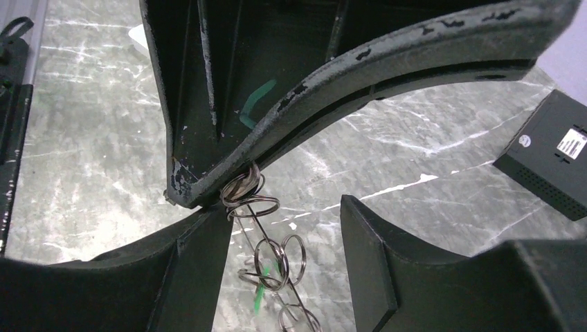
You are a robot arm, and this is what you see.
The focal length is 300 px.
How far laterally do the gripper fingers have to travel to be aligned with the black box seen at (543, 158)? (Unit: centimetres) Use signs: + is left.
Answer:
-28.4
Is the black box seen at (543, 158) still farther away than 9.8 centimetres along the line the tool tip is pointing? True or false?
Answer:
True
